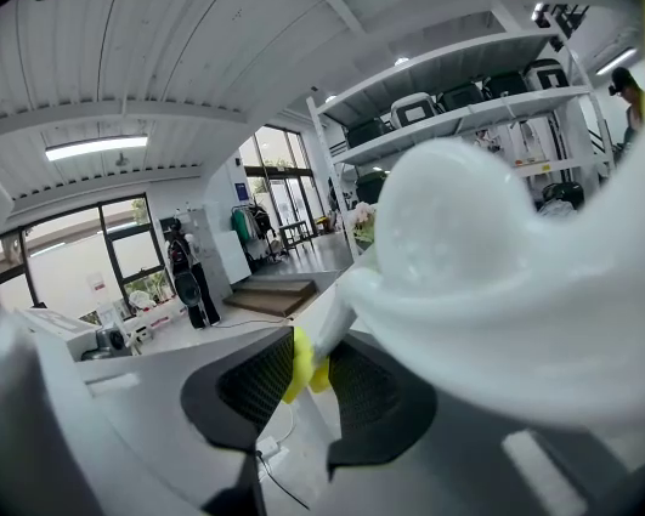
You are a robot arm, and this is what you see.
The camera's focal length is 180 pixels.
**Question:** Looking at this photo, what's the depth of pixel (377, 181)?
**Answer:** about 132 cm

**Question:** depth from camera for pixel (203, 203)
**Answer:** about 327 cm

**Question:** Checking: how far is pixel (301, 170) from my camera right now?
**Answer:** about 577 cm

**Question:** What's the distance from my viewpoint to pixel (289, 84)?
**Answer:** about 171 cm

